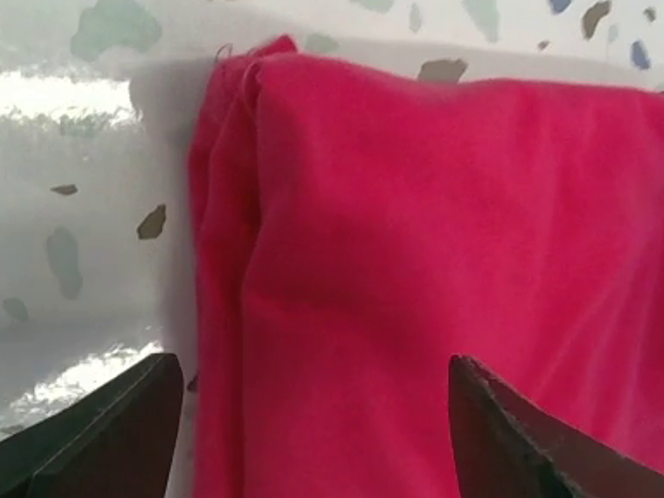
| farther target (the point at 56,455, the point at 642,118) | The point at 642,118 |
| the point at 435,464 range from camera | 20.2cm |
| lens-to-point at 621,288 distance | 24.2cm |
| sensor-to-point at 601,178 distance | 21.6cm |
